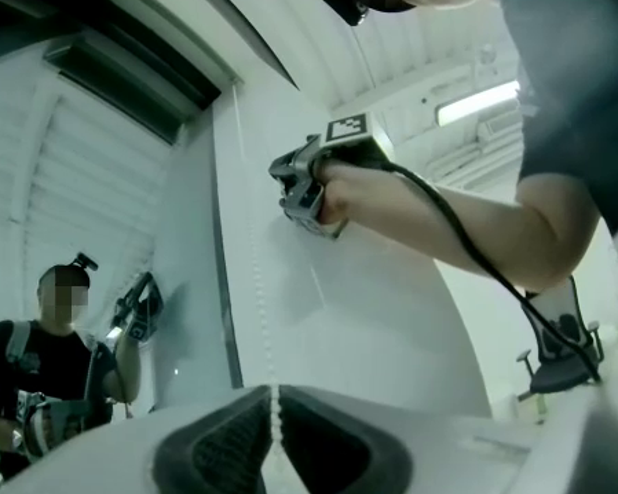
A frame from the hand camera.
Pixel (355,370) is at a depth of 23.4cm.
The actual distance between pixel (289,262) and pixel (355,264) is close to 10.9cm.
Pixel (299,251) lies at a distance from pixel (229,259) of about 16.4cm.
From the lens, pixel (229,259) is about 41.0cm away.
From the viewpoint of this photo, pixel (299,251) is 34.5cm away.
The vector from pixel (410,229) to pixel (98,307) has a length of 442.4cm.
